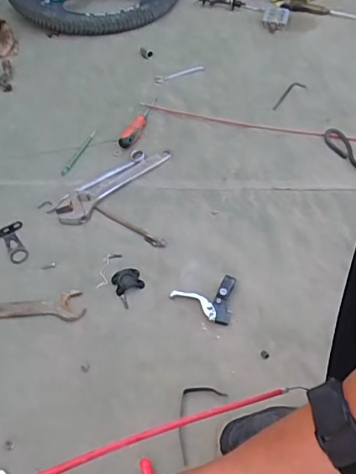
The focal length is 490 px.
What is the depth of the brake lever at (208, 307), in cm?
80.6
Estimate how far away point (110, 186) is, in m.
0.994
